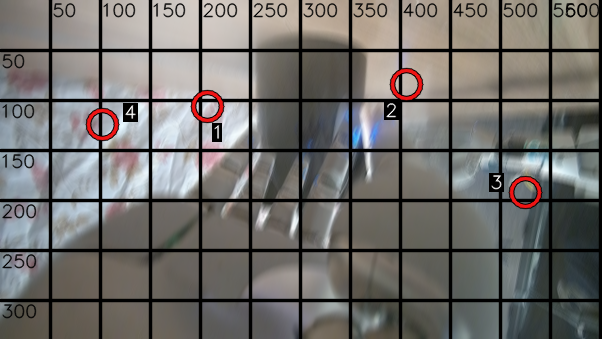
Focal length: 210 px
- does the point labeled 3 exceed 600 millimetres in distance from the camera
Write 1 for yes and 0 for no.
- 1
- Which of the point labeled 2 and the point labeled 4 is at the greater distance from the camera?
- the point labeled 4
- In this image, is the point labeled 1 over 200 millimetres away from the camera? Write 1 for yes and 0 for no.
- 1
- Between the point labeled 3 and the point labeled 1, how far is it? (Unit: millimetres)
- 2121 millimetres
